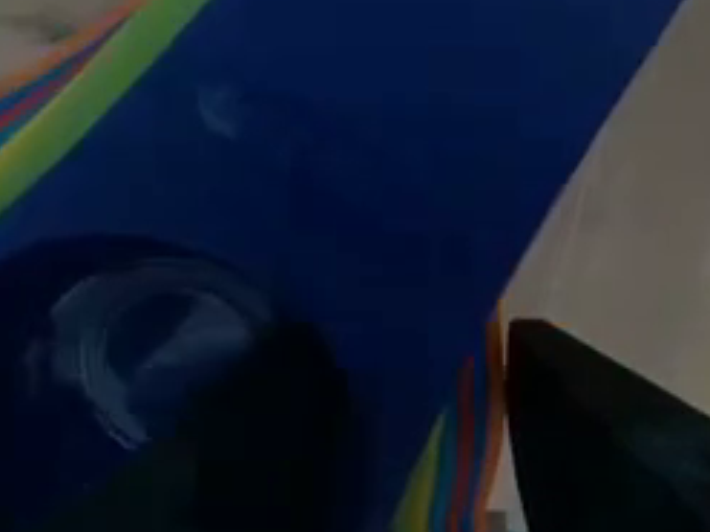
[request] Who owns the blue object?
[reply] The photo can't tell me who owns it.
[request] depth from camera for the spot near (277, 171)
Give it in mm. Roughly is fine.
[reply] Around 86 mm
[request] What's the distance to the surface at (4, 211) from the camera position? Give it in mm. Roughly is fine.
[reply] Around 93 mm
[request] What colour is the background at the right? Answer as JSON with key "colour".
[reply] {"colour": "greyish beige"}
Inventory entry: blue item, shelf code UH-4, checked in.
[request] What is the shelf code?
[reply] UH-4
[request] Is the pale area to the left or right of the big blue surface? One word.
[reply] Right
[request] What is the distance between the camera and the spot near (467, 441)? Give it in mm. Roughly is fine.
[reply] Around 103 mm
[request] Could you estimate how far the surface at (432, 156) is from the camera? Give it in mm. Roughly is fine.
[reply] Around 85 mm
